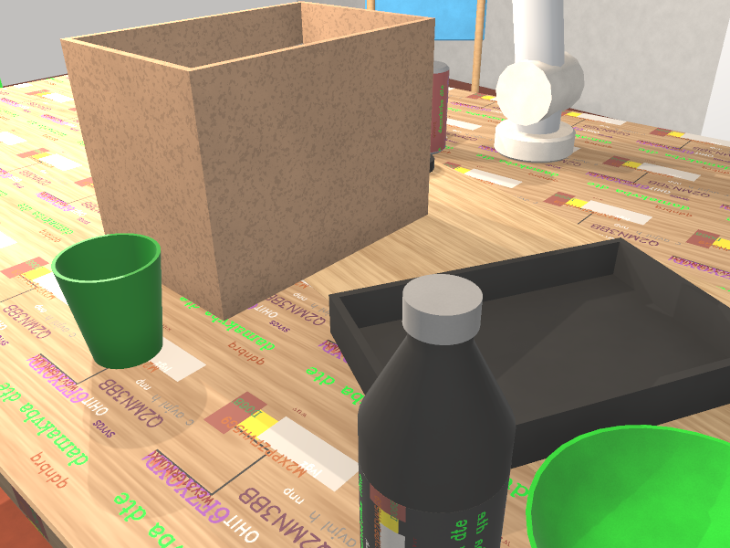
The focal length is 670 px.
<question>What depth would a depth sensor at the camera report for pixel (430, 50)?</question>
<answer>Roughly 27.2 inches from the viewpoint.</answer>
<question>Which lies at the greater depth: the bottle near (435, 429) or the cup near (115, 303)?</question>
<answer>The cup is further away.</answer>
<question>Tell me the distance between the camera and the tray near (569, 341).</question>
<answer>22.1 inches or so.</answer>
